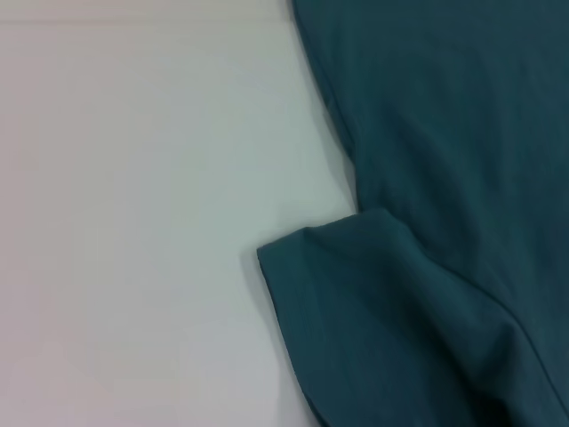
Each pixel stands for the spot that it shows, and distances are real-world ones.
Query: How long would a straight line from point (221, 151) to point (184, 343) be?
Result: Roughly 0.090 m.
Query: Could you tell me how far apart point (44, 375) and point (552, 252) really are?
Result: They're about 0.210 m apart.
Query: Of the two, point (263, 366) and point (221, 151), which is closest to the camera?
Result: Point (263, 366) is nearer.
Query: Compare the depth of point (552, 252) and point (44, 375); which is closer to the camera?
Result: The closer one is point (44, 375).
Query: Could you estimate how far point (12, 377) is from the camera?
Result: The depth is 0.182 m.
Query: Which has the larger distance to the camera, point (184, 343) or point (209, 70)?
Result: Point (209, 70), by depth.
Query: If you stretched a string from point (209, 70) straight to point (12, 377), how long would it be?
Result: They're about 0.163 m apart.
